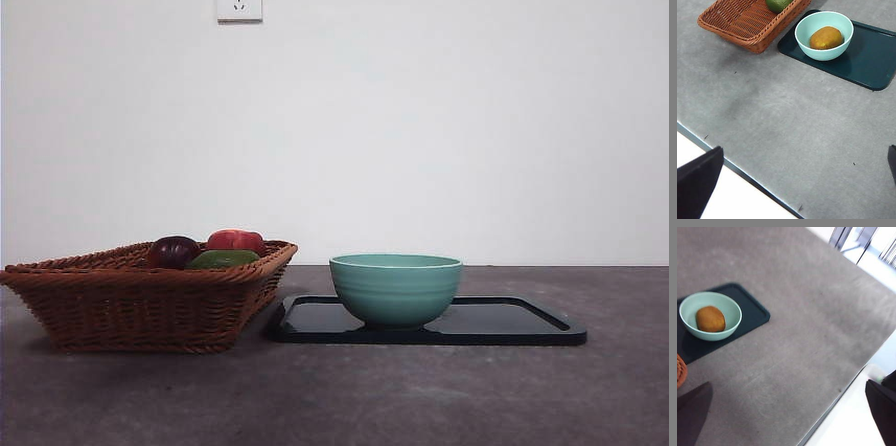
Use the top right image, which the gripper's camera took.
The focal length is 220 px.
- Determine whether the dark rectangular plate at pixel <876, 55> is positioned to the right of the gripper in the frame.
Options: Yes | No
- Yes
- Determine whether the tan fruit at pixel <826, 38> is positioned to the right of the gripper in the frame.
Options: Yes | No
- Yes
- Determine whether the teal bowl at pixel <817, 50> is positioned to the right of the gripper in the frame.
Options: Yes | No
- Yes
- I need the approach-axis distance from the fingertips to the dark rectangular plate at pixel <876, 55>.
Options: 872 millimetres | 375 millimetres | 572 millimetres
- 375 millimetres
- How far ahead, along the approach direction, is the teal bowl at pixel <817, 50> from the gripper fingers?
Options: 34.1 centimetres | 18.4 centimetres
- 34.1 centimetres
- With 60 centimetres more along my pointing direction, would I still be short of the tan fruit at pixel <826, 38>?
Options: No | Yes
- No
